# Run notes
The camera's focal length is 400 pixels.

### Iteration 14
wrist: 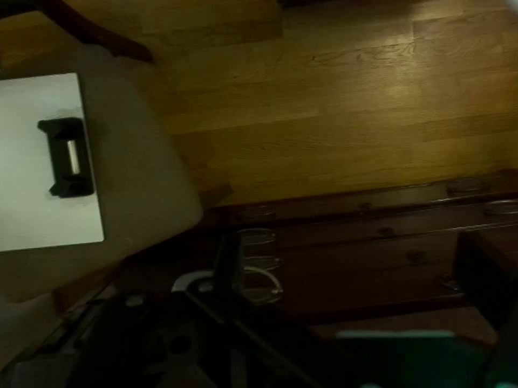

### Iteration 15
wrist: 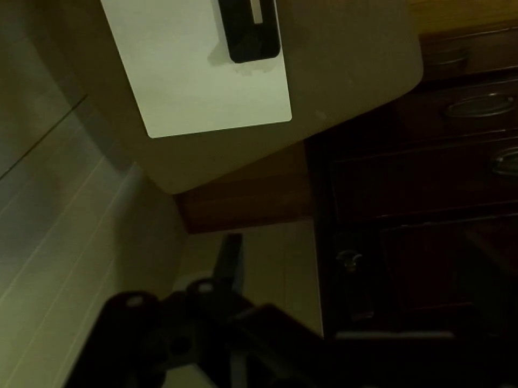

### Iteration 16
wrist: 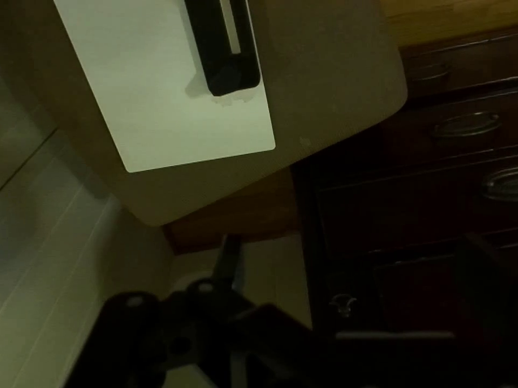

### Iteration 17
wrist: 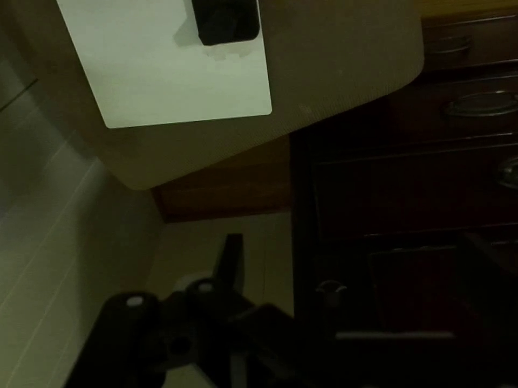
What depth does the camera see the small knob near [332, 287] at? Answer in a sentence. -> It's about 30 centimeters away.
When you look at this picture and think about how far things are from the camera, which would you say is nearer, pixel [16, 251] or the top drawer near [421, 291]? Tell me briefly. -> Should be the top drawer near [421, 291].
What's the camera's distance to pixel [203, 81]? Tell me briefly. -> Maybe 44 centimeters.
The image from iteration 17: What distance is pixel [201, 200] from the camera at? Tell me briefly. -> Roughly 117 centimeters from the viewpoint.
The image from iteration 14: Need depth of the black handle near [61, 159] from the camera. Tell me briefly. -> Roughly 70 centimeters.
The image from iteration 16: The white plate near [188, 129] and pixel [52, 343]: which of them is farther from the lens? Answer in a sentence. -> Pixel [52, 343] is further away.
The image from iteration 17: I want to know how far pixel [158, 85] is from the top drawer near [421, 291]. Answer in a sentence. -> It's about 34 centimeters.
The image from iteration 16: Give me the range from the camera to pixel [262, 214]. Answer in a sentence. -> It's roughly 117 centimeters from the lens.
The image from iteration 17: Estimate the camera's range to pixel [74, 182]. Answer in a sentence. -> Its depth is about 78 centimeters.
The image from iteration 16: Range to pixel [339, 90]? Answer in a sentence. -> That's 48 centimeters.
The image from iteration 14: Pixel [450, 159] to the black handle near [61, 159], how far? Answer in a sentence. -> That's roughly 103 centimeters.
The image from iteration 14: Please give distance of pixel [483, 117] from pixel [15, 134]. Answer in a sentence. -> I'd say 118 centimeters.
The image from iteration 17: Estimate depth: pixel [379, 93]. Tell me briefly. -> About 45 centimeters from the camera.
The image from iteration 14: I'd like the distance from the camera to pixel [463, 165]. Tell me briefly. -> 116 centimeters or so.
